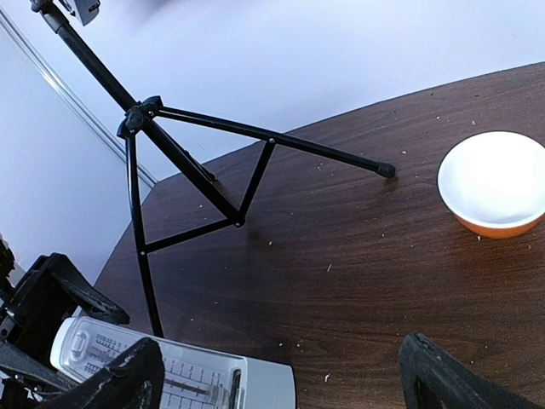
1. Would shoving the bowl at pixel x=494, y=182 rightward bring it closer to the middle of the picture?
no
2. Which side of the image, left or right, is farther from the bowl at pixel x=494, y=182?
left
